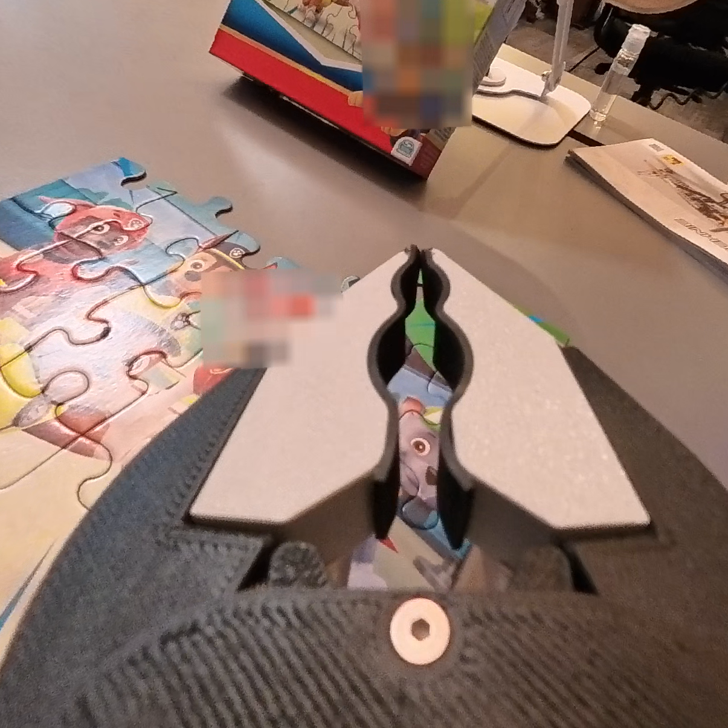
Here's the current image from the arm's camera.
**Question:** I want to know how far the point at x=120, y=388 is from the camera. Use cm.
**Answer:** The point at x=120, y=388 sits about 20 cm away.

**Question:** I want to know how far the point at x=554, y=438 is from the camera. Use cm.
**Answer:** The point at x=554, y=438 sits about 7 cm away.

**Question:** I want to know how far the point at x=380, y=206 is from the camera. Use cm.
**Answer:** The point at x=380, y=206 sits about 29 cm away.

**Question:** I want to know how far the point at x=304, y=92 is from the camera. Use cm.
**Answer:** The point at x=304, y=92 sits about 31 cm away.

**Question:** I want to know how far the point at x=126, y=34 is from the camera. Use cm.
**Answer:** The point at x=126, y=34 sits about 38 cm away.

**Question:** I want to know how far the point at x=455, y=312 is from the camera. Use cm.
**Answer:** The point at x=455, y=312 sits about 10 cm away.

